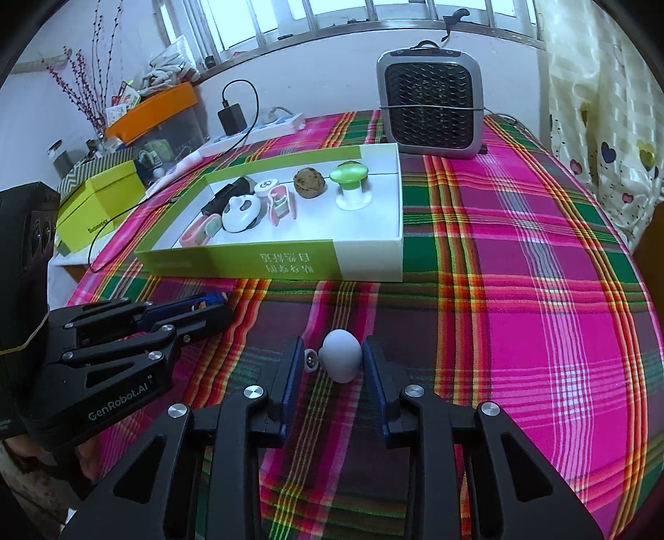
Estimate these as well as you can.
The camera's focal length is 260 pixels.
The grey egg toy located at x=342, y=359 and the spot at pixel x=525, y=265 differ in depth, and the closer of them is the grey egg toy located at x=342, y=359.
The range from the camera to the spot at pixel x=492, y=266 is 6in.
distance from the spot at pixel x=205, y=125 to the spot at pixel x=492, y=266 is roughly 32in
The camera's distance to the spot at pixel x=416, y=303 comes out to 6in.
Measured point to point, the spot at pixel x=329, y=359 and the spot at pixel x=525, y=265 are 6in apart.
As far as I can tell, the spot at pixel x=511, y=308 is 5in from the camera.
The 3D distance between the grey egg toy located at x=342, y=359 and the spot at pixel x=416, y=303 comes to 2in.
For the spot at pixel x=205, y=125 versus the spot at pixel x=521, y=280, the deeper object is the spot at pixel x=205, y=125.
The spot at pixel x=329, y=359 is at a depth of 4in.
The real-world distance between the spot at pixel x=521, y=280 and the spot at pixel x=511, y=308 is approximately 1in.
